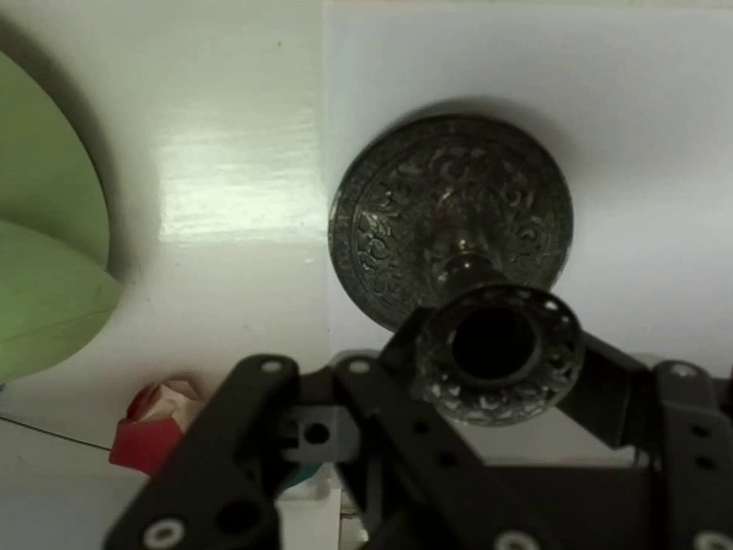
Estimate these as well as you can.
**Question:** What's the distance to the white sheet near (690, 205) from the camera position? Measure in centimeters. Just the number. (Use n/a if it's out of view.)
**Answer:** 22.5

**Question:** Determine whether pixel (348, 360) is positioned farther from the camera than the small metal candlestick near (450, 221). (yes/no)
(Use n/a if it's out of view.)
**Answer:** no

